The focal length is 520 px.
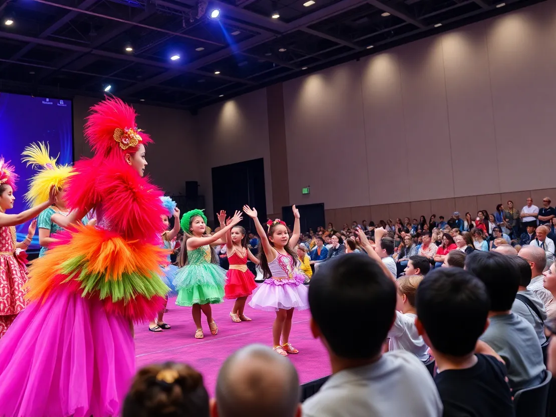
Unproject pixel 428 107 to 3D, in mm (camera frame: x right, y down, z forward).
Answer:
(4458, -2984, 15203)

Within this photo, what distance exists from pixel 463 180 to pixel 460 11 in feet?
15.3

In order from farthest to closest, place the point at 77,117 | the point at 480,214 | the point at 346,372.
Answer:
the point at 77,117, the point at 480,214, the point at 346,372

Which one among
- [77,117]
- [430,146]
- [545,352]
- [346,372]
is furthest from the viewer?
[77,117]

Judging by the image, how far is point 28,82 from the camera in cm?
1770

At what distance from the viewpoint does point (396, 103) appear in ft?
52.1

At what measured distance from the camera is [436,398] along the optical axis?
1283 millimetres

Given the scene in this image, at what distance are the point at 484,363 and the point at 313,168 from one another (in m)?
16.8

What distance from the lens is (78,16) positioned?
1343 centimetres

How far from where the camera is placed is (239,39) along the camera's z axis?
15100mm

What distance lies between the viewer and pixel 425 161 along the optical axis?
15437 millimetres

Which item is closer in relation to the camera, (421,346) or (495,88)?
(421,346)

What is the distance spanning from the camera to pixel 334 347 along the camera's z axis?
50.8 inches

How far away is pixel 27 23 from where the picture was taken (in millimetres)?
13575

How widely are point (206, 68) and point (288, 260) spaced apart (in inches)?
550

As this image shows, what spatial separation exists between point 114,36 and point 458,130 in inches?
395

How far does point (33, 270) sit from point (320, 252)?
1027 centimetres

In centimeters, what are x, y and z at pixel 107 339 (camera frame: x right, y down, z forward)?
(-87, 67, 265)

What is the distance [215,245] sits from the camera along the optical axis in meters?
6.34

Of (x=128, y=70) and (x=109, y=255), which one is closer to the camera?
(x=109, y=255)

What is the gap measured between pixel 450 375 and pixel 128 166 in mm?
2157

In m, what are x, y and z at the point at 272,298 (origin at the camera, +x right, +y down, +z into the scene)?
(-0.04, 0.79, 4.53)
